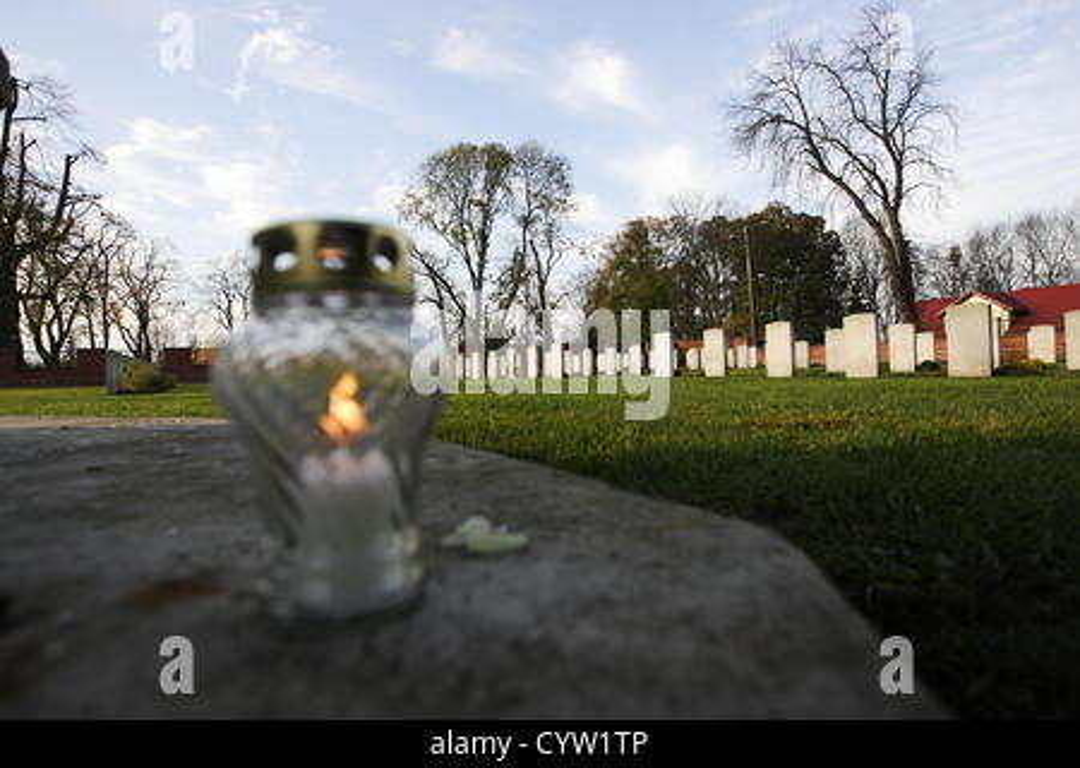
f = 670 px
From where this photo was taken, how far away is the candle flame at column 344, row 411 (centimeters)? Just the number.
28.8
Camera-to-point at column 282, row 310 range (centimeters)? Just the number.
29.0
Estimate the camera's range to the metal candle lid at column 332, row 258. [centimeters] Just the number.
27.6
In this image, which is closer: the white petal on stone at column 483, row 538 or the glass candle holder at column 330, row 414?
glass candle holder
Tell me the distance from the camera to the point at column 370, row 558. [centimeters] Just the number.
27.4
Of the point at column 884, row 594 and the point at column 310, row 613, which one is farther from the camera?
point at column 884, row 594
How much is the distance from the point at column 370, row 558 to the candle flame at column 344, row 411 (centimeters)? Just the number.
6.3
